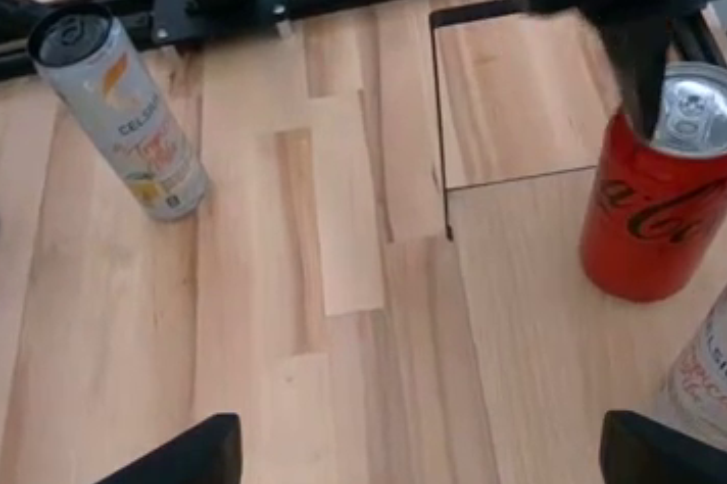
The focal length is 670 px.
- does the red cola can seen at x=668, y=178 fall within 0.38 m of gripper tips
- Yes.
